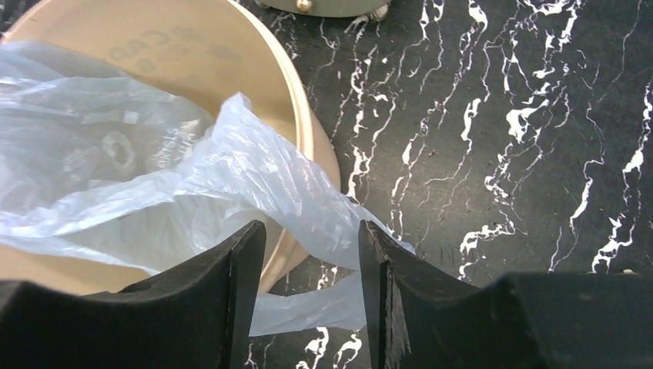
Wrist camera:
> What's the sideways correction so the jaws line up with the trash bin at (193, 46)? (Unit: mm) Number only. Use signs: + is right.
-103
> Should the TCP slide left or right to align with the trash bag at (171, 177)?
left
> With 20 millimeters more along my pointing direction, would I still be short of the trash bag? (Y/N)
Y
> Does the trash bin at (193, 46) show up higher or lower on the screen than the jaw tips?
higher
